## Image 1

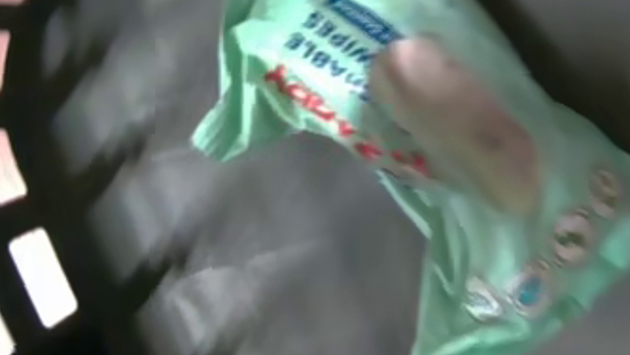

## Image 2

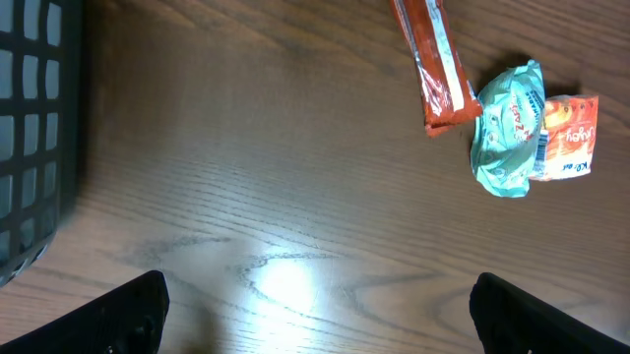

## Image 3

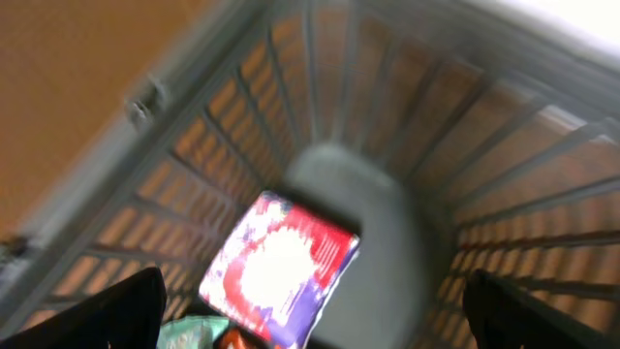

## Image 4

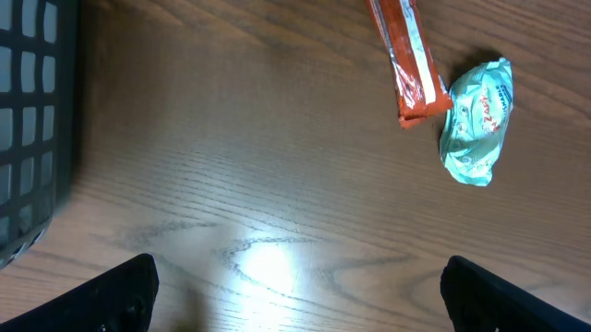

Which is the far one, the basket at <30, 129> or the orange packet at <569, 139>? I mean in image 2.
the orange packet
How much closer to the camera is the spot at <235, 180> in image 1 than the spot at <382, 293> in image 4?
16.1 cm
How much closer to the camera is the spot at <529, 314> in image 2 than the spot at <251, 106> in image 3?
18.1 cm
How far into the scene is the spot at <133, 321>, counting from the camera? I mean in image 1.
approximately 20.0 cm
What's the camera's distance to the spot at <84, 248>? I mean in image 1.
approximately 19.4 cm
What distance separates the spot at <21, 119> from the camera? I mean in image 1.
approximately 18.3 cm
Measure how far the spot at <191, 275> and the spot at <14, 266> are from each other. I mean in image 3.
approximately 18.7 cm
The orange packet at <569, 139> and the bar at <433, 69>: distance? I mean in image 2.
approximately 13.7 cm
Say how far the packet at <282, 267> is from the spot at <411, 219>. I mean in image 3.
approximately 17.2 cm
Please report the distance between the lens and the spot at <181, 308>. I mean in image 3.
approximately 34.9 cm
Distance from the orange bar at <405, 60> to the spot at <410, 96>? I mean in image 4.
approximately 3.3 cm
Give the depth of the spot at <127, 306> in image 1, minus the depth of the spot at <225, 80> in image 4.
-8.5 cm
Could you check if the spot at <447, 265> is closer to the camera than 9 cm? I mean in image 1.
nope
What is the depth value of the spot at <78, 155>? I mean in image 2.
approximately 28.4 cm
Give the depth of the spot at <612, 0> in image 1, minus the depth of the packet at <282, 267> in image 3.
-17.8 cm
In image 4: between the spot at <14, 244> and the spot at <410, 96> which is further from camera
the spot at <410, 96>
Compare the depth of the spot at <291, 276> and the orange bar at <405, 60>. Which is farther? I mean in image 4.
the spot at <291, 276>
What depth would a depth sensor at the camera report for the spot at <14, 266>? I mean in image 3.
approximately 15.3 cm
